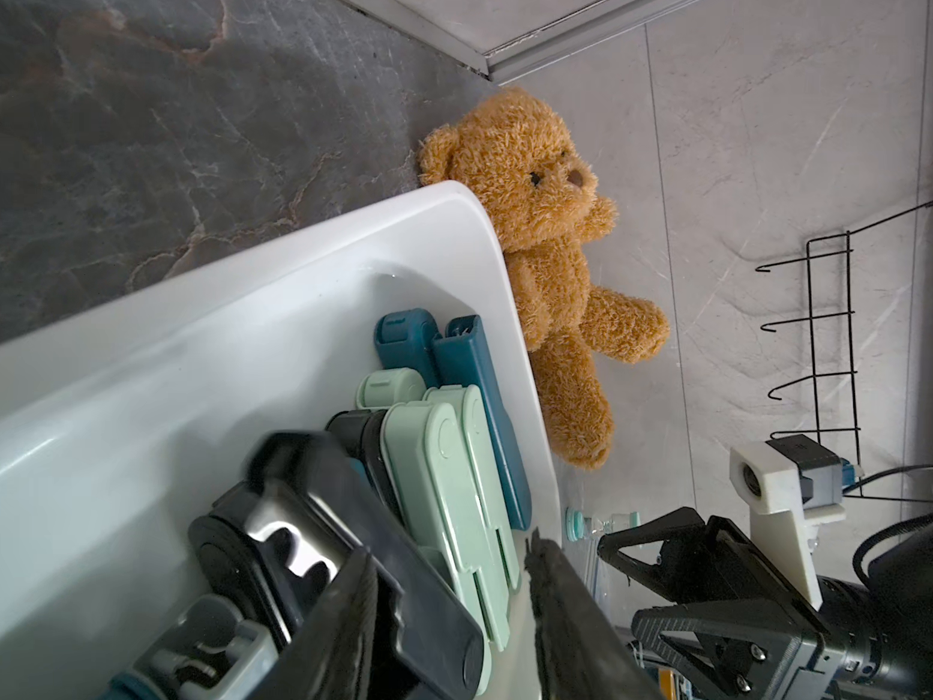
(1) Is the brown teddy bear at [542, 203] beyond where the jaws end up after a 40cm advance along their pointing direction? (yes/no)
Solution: no
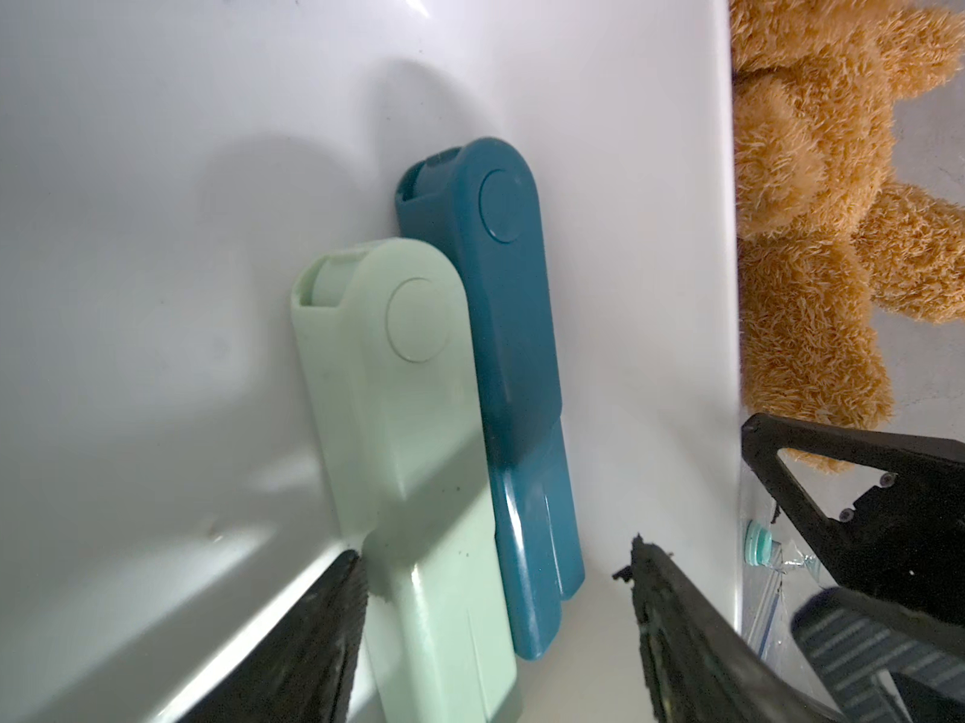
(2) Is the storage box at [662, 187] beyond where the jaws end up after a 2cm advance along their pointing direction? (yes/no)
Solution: yes
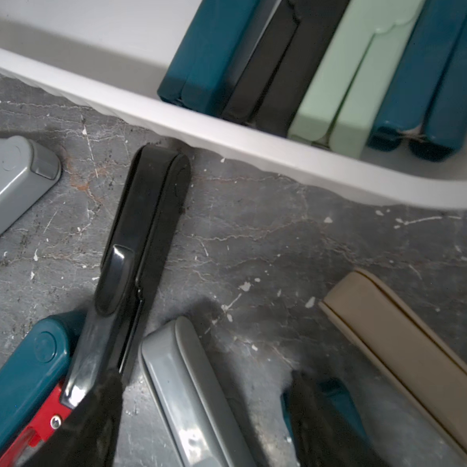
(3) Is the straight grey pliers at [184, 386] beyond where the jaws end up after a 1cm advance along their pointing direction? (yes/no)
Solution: yes
